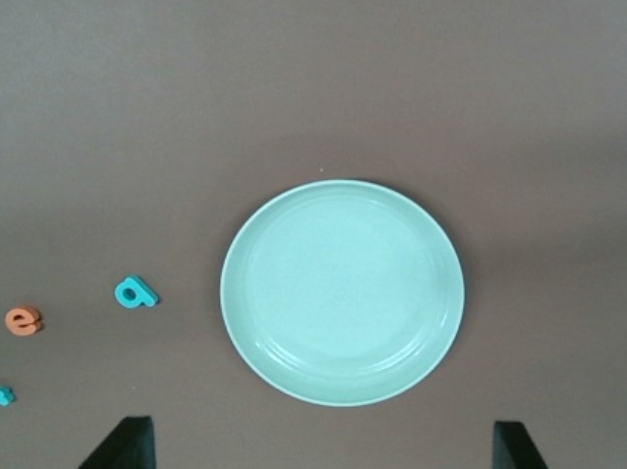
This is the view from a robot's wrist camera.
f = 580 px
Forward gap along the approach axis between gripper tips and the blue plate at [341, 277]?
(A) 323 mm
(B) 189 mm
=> (A) 323 mm
